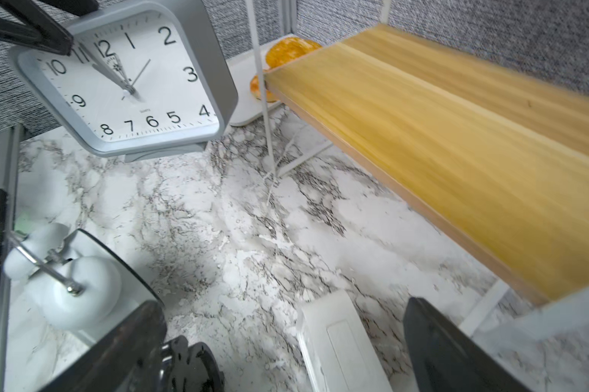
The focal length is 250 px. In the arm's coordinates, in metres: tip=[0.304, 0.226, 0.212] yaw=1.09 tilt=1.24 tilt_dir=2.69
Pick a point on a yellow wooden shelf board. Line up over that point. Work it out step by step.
Yellow wooden shelf board: at (480, 155)
Spot straight below the gripper: (299, 391)
Gap right in the picture: about 0.143 m
Gap up in the picture: about 0.112 m
Picture right, in the arm's axes = (cos(yaw), sin(yaw)) = (cos(1.09), sin(1.09)) = (0.462, 0.887)
Picture up, in the arm's axes = (-sin(yaw), cos(yaw)) = (-0.887, 0.462)
Move = gap right * picture right + gap up * picture up = 0.143 * (0.462, 0.887) + 0.112 * (-0.887, 0.462) = (-0.033, 0.179) m
New position = tip + move = (0.304, 0.226) + (-0.033, 0.179) = (0.271, 0.405) m
Length of the move = sqrt((-0.033)^2 + 0.179^2) = 0.182 m
Already lined up (within 0.02 m)? 0.182 >= 0.02, so no
